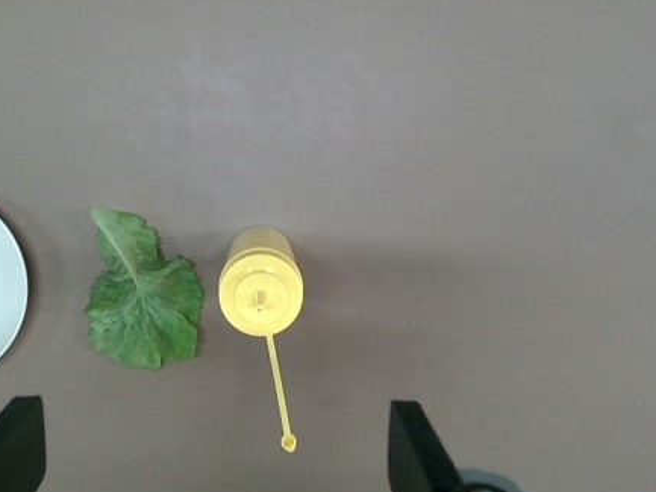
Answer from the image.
If one person said the yellow squeeze bottle at (261,289) is left of the lettuce leaf at (144,298) and another said the lettuce leaf at (144,298) is left of the yellow squeeze bottle at (261,289), which claim would be wrong, the first claim or the second claim?
the first claim
Would turning the camera left swing it toward or away from the lettuce leaf at (144,298)?
toward
